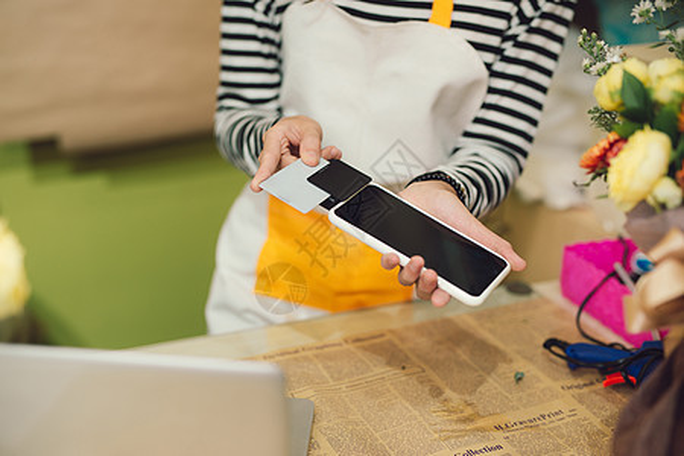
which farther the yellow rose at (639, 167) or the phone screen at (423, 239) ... the phone screen
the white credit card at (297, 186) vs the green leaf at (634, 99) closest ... the green leaf
